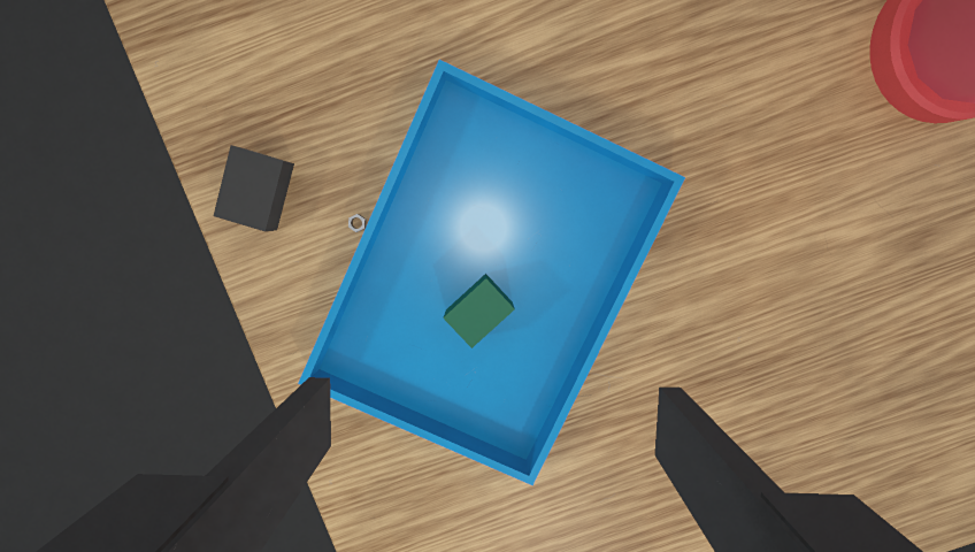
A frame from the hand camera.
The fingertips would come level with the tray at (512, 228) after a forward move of 19.2 centimetres.
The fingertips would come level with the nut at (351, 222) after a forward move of 18.9 centimetres.
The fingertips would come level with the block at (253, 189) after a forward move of 17.2 centimetres.
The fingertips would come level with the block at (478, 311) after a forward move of 16.4 centimetres.
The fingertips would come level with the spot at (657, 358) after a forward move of 19.6 centimetres.
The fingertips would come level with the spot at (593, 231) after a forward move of 19.3 centimetres.
